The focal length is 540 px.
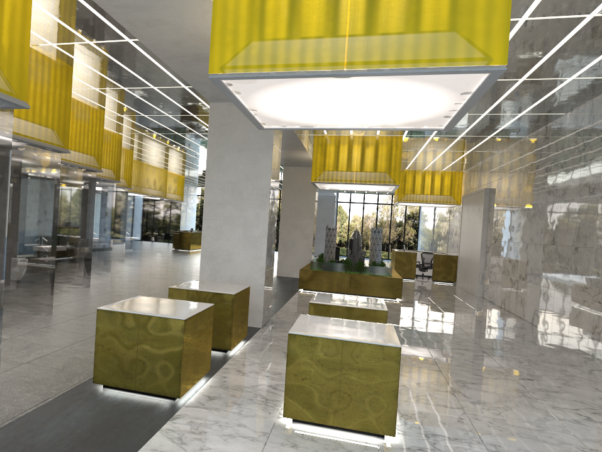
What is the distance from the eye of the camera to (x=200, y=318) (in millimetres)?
7656

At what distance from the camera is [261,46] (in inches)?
244

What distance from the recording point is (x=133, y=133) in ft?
69.7

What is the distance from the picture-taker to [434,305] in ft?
67.2

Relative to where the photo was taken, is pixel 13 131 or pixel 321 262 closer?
pixel 13 131

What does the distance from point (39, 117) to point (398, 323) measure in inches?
421

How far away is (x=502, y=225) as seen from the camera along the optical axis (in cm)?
2240

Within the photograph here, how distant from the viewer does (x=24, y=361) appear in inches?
310

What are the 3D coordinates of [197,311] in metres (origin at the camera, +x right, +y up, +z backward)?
(-1.45, -1.22, -7.48)

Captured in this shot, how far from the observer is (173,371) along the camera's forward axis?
6871mm

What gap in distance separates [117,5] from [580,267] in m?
12.5

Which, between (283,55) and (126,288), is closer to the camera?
(283,55)

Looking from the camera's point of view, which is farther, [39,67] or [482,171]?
[482,171]

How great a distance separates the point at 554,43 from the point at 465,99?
433cm

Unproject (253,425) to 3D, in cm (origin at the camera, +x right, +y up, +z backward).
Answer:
(-58, -243, -656)

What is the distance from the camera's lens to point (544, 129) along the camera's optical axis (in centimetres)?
1824

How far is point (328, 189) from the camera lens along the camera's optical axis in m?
23.9

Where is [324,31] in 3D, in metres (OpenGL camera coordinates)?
(0.24, 2.12, -6.12)

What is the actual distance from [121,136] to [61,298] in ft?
31.6

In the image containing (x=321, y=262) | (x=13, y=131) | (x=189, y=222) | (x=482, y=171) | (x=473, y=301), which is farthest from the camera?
(x=189, y=222)

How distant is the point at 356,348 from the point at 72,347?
5.30 metres

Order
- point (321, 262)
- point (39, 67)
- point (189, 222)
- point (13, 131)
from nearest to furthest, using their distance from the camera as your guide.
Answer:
1. point (13, 131)
2. point (39, 67)
3. point (321, 262)
4. point (189, 222)

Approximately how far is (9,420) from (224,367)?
395cm
